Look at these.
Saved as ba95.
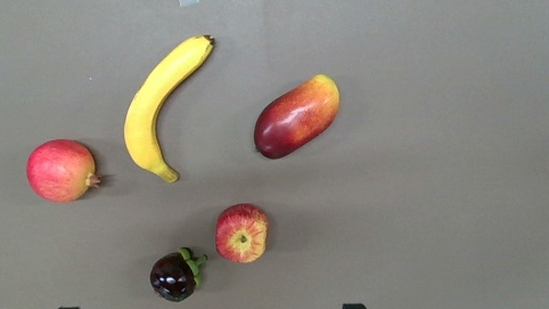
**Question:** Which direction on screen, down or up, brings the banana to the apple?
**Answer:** down

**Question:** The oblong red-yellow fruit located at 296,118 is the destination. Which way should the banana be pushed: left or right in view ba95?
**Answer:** right

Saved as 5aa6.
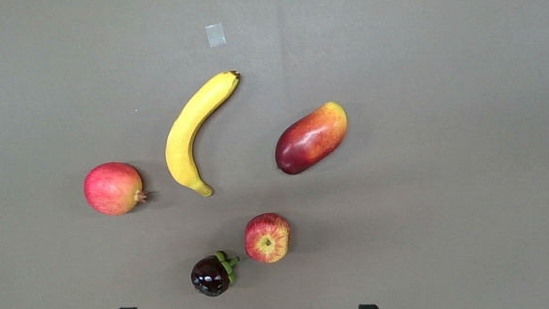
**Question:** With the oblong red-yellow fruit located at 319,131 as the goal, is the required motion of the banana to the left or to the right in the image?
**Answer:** right

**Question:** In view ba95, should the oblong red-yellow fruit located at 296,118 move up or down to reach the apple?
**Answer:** down

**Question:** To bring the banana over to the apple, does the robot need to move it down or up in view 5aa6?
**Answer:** down

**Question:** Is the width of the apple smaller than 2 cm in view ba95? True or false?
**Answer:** false

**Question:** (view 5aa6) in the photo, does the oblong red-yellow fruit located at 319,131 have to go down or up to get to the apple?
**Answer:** down

